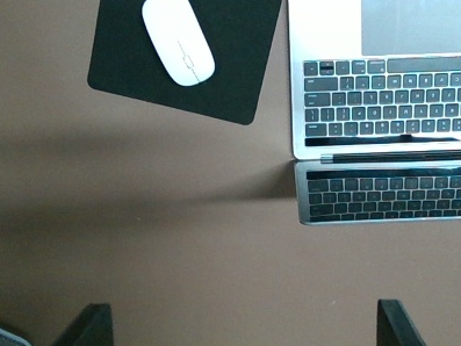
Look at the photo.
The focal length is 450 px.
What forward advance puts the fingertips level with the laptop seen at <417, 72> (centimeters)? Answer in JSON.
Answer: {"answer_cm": 38.0}
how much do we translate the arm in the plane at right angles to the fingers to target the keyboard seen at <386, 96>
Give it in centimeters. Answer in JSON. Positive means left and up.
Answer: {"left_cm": -14.2, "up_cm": 8.3}
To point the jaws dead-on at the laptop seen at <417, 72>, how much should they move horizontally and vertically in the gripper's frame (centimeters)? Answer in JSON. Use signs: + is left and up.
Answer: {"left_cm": -17.8, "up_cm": 11.2}
